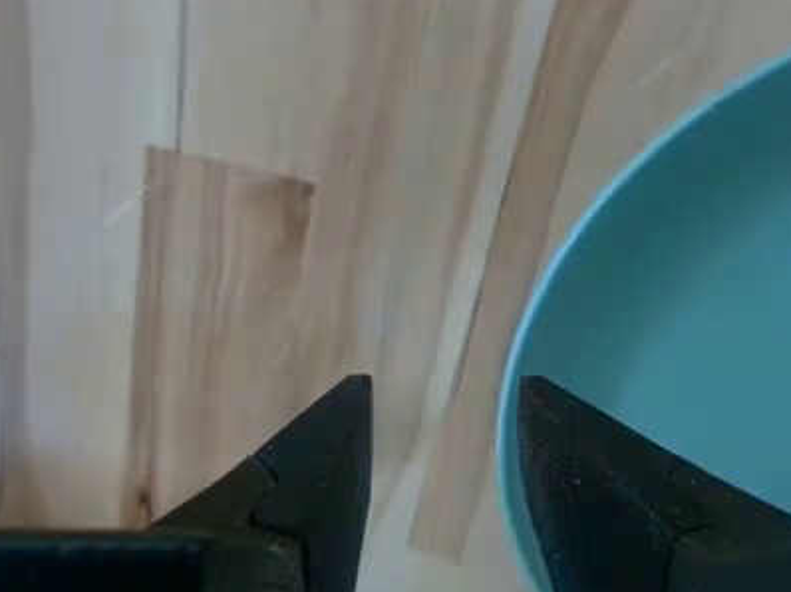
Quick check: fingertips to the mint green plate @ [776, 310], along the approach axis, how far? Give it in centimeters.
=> 4.2 cm
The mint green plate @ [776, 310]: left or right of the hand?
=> Right
